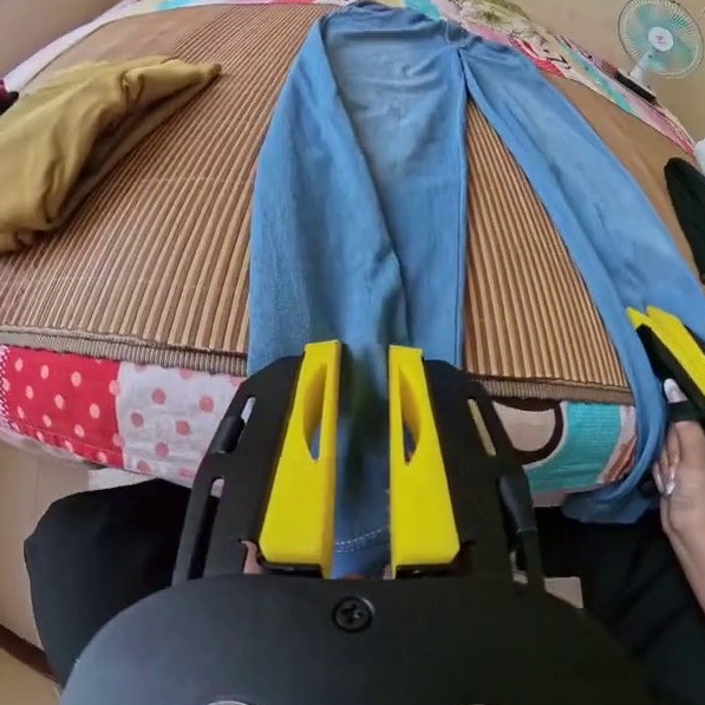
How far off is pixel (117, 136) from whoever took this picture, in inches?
approximately 8.0 in
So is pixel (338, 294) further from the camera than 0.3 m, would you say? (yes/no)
no
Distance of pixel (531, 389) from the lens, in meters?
approximately 0.175 m
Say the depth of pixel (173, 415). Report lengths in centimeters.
approximately 15.3 cm
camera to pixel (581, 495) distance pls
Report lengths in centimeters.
approximately 22.6 cm
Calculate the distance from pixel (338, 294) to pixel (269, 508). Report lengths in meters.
approximately 0.126 m
